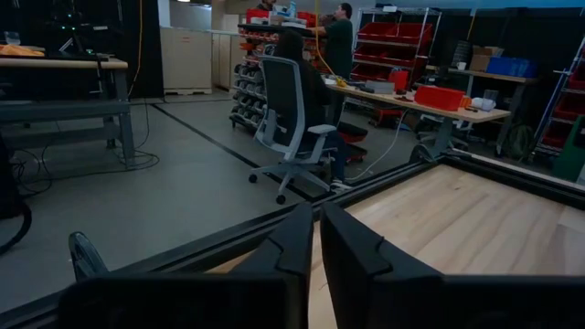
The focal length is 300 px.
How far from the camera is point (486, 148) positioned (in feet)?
11.878

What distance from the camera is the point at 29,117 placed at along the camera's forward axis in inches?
72.83

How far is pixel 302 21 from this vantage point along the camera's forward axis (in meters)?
2.892

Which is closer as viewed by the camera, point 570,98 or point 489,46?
point 570,98

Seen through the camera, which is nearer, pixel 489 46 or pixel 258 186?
pixel 258 186

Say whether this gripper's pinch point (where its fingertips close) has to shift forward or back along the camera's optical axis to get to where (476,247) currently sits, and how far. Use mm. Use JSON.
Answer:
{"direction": "forward", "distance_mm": 311}

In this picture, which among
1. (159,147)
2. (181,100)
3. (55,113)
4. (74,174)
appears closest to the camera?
(55,113)

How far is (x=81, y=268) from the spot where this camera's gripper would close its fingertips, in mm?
292

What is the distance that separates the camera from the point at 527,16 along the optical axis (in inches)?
135.37

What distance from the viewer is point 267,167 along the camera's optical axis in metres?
2.419

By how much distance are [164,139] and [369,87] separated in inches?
82.72

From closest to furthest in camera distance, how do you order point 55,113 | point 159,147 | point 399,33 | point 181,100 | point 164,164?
point 55,113
point 164,164
point 159,147
point 399,33
point 181,100

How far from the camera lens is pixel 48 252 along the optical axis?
1.474 m

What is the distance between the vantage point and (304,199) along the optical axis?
7.261 feet

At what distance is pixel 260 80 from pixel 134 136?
141.9 cm

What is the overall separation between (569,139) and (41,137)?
4820 millimetres

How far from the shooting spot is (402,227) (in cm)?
45.5

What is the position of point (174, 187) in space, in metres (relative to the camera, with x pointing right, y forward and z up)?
(-0.886, 2.174, -0.153)

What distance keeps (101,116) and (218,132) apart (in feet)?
4.548

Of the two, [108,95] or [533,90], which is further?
[533,90]

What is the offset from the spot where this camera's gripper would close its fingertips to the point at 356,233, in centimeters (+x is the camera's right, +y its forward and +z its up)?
(0.6, -3.2, 0.2)

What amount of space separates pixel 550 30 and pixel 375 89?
2.646m

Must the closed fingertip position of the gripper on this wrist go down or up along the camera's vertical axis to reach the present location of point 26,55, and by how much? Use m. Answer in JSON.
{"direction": "up", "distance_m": 0.691}

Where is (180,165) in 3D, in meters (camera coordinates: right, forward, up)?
(-0.975, 2.528, 0.010)

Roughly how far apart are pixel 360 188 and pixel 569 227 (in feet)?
1.171

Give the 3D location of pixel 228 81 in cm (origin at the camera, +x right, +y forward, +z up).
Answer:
(-112.5, 507.9, 146.6)

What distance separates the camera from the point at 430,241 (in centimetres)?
42.5
